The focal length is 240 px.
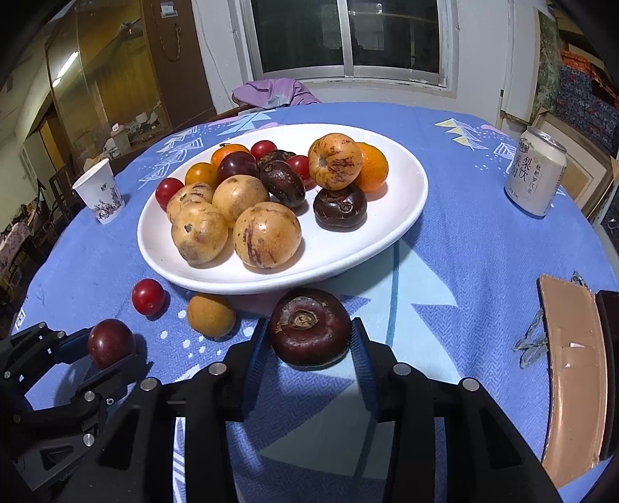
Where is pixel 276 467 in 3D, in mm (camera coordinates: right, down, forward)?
(-17, 100, 84)

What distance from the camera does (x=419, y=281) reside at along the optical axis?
146mm

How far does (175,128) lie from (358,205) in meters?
1.20

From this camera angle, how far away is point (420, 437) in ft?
0.15

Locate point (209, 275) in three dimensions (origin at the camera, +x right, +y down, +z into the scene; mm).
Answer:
(-69, 8, 151)

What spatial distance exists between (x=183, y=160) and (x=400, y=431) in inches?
17.89

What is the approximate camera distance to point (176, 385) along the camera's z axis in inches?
2.78

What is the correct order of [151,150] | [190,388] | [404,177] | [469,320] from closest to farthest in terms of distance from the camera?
[190,388] < [469,320] < [404,177] < [151,150]

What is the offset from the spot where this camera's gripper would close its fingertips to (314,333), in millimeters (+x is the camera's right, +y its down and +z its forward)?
(1, -4, -21)

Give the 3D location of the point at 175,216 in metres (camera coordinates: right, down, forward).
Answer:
(-0.109, -0.039, 0.168)

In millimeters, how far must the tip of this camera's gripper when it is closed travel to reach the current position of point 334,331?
22

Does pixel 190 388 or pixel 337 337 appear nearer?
pixel 190 388

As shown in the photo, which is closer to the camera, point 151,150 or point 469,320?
point 469,320

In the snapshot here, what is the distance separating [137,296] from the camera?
135 mm

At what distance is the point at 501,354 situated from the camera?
3.97 inches

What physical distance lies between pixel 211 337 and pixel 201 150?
36.5 cm

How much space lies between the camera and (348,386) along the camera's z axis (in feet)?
0.36

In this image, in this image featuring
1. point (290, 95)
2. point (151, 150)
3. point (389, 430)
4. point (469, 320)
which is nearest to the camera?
point (389, 430)

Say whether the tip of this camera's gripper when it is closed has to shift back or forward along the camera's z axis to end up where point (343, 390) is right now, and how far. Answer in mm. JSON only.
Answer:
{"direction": "back", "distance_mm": 20}

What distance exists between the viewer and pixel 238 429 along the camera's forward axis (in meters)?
0.10

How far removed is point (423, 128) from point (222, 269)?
0.38 metres

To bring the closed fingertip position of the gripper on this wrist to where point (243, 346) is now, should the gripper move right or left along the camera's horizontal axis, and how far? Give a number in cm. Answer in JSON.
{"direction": "left", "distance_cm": 3.0}

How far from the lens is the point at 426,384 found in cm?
6.7

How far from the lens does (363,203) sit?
162 millimetres

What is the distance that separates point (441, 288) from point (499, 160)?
0.28m

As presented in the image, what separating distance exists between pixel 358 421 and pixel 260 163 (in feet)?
0.74
